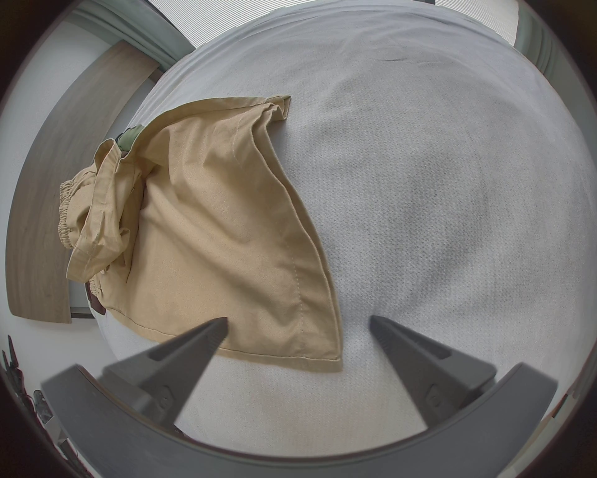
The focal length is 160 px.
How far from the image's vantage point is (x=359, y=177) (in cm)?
8.7

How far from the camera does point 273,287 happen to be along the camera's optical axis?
9.2 cm

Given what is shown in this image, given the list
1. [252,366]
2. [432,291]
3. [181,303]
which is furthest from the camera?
[181,303]

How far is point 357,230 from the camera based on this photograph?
0.085 m

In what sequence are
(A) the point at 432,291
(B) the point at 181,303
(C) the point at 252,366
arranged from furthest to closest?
1. (B) the point at 181,303
2. (C) the point at 252,366
3. (A) the point at 432,291

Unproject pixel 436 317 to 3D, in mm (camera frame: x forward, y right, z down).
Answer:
(64, 74, 42)

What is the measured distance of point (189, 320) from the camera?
0.369ft

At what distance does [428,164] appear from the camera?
0.243 feet

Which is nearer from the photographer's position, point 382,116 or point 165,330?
point 382,116

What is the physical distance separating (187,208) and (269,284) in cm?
10.9

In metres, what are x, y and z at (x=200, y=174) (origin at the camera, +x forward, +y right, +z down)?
(0.122, -0.085, -0.057)

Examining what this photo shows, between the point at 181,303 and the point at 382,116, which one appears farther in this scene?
the point at 181,303

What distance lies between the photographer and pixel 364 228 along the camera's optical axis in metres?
0.084

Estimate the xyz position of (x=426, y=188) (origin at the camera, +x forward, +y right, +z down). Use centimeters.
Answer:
(7.3, 7.2, -2.9)

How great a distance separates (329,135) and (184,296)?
0.566 feet

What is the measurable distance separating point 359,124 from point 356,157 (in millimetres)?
29

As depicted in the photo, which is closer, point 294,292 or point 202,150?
point 294,292

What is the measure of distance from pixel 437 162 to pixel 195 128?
20.6 cm

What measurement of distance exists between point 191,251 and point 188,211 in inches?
1.49

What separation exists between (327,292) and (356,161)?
0.078 metres

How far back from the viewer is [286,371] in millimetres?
83

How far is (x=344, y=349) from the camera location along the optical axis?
0.254 feet

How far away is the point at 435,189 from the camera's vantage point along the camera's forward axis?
7.1 cm
